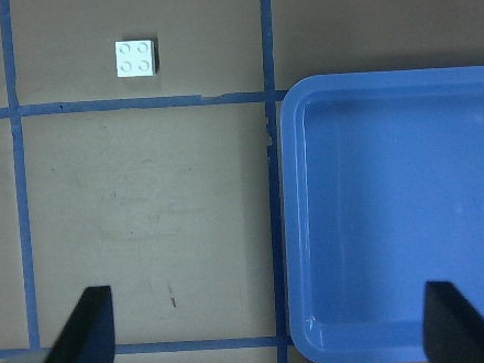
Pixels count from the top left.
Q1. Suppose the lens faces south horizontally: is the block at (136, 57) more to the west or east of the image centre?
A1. East

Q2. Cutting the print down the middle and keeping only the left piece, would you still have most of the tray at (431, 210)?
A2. No

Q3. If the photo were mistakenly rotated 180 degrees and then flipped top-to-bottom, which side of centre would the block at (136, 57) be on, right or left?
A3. Right

